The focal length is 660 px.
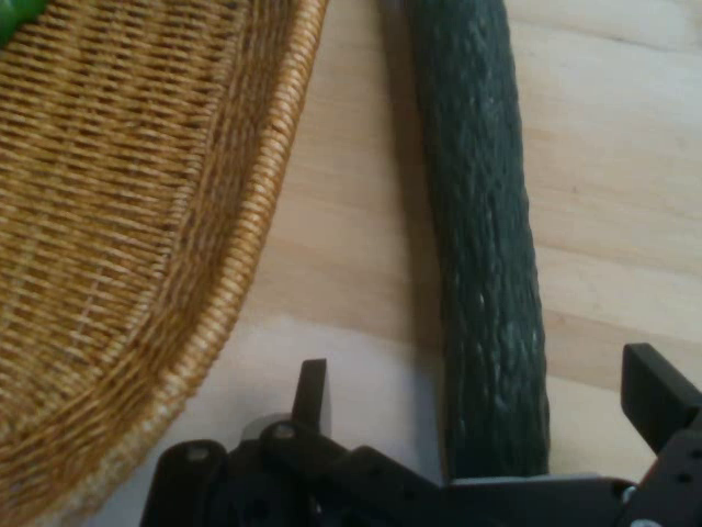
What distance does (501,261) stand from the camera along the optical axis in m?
0.219

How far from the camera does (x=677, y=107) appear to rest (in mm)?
270

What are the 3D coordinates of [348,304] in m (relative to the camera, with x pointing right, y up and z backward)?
(-0.001, -0.016, -0.250)

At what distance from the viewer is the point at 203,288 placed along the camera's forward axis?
0.771 ft

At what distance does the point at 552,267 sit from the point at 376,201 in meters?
0.072

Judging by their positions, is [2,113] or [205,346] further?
[2,113]

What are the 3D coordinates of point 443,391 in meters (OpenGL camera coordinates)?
(0.034, -0.047, -0.242)

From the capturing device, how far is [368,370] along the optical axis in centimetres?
24.4

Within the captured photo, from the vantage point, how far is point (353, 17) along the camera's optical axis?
0.917 ft

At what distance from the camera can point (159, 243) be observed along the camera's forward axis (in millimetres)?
251

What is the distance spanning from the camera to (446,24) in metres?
0.240

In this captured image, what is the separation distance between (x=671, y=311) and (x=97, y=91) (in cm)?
23.8

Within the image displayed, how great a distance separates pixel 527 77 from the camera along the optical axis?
0.273m

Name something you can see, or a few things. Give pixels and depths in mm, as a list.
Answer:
- cucumber (488, 253): 219 mm

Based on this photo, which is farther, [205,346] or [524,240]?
[524,240]

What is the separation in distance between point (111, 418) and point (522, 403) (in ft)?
0.455

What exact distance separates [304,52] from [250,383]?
118 mm
